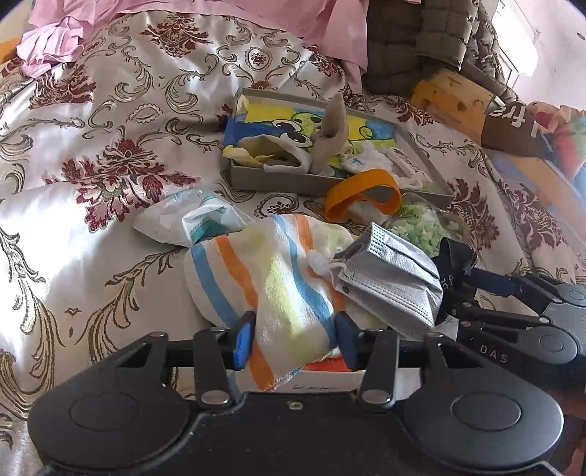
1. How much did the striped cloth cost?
I can't tell from the photo.
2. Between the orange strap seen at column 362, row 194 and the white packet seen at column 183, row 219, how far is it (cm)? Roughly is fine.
20 cm.
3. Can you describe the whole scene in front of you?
A pile of assorted items, including a cream cloth with blue and orange stripes, a silvery-white item and a curled orange band, sits on a pale fabric with dark red floral patterns. Behind the pile is an open box holding more items, with pink and black fabric further back. Black gripper parts with blue tips are visible at the bottom of the view.
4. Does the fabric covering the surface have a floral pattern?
Yes, it does.
